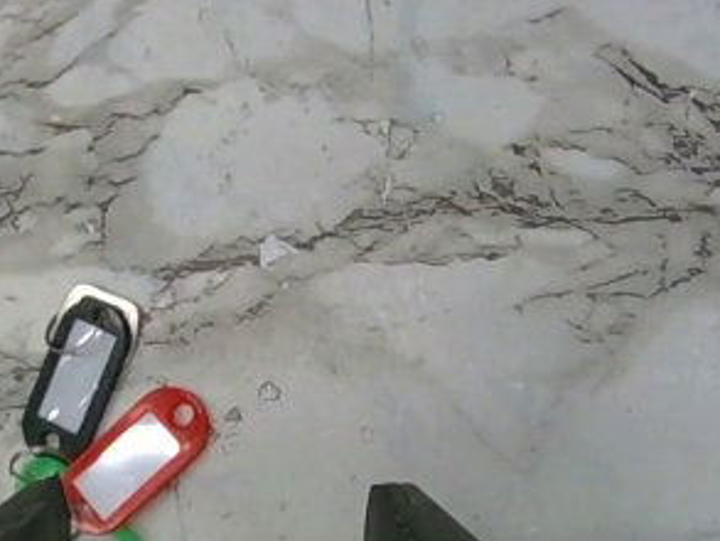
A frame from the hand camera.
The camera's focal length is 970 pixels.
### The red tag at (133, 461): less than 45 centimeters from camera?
Yes.

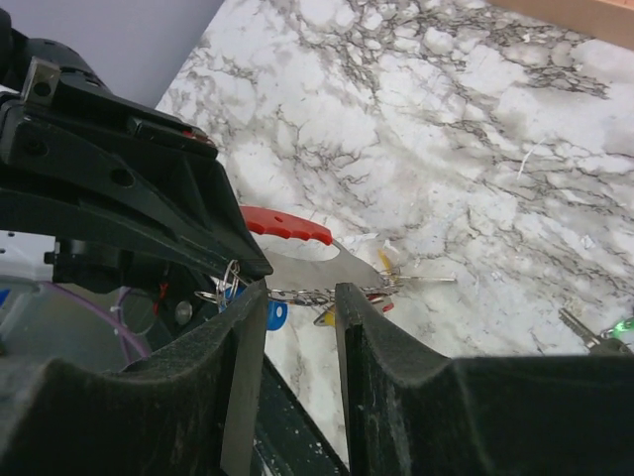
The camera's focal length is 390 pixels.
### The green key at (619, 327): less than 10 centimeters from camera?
No.

